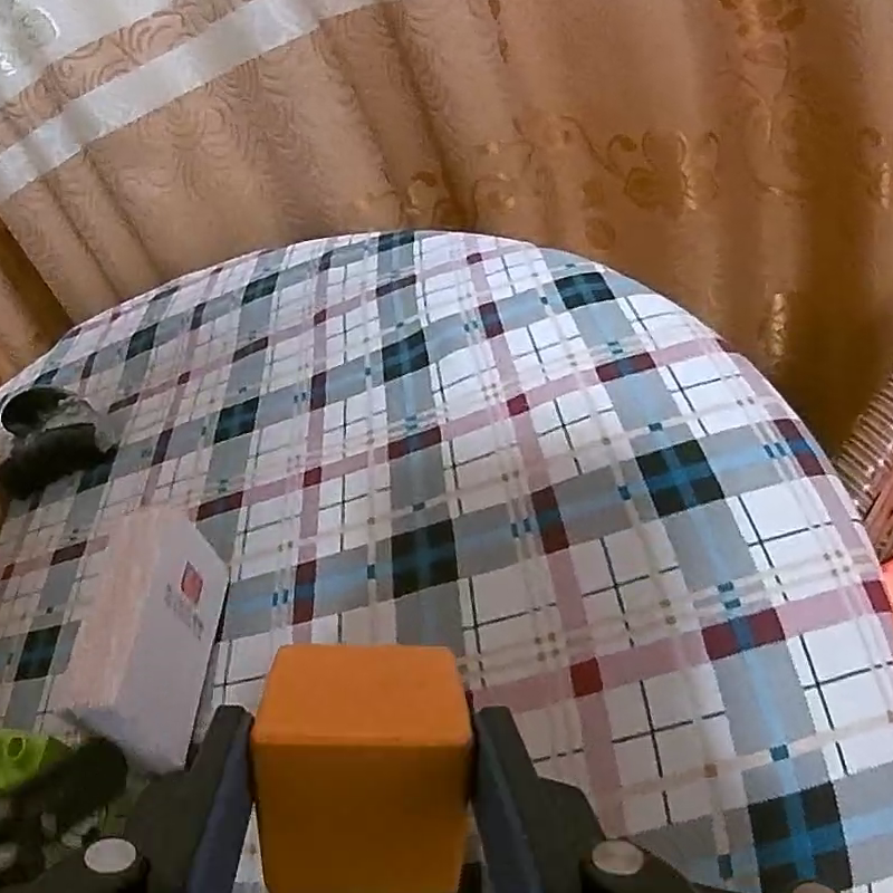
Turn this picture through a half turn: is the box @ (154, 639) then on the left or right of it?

right

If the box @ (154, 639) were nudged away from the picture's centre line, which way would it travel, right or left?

left

